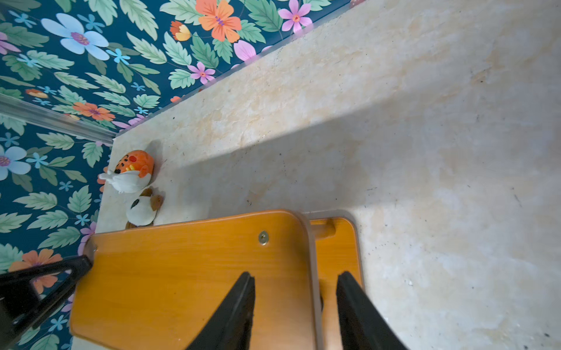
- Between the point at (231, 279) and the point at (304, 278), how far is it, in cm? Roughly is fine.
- About 5 cm.
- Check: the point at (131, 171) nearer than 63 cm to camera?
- Yep.
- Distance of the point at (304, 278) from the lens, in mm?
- About 107 mm.
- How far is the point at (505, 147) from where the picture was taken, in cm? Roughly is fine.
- About 19 cm.
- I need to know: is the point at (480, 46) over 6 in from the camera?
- Yep.
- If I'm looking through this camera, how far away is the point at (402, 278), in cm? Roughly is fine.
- About 20 cm.
